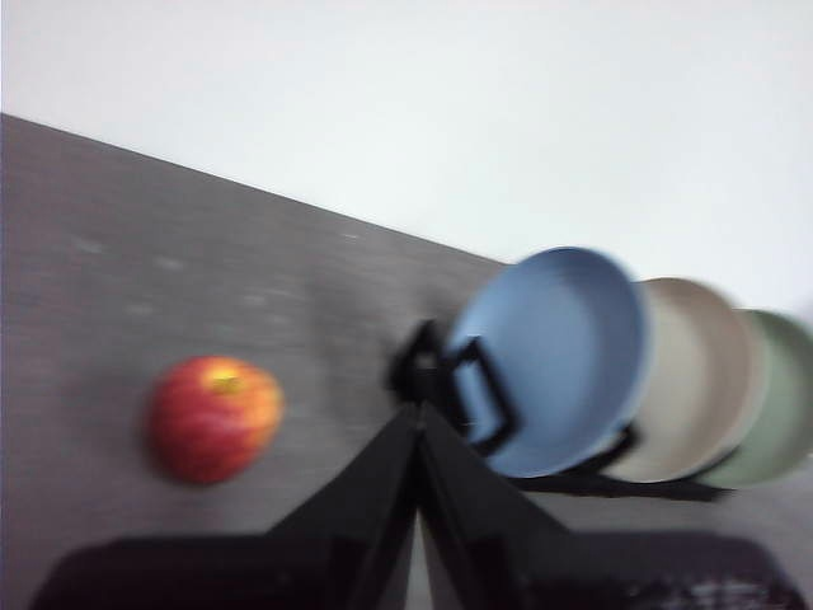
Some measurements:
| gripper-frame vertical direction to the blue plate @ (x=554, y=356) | down |
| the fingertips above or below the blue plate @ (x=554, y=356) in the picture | below |
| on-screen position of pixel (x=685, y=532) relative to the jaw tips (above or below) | below |
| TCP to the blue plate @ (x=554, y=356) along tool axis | 35 centimeters |
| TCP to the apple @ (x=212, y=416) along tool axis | 20 centimeters |
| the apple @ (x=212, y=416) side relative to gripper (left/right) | left |
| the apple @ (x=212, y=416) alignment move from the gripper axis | left: 12 centimeters, down: 11 centimeters |
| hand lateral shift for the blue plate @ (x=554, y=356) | right: 12 centimeters |
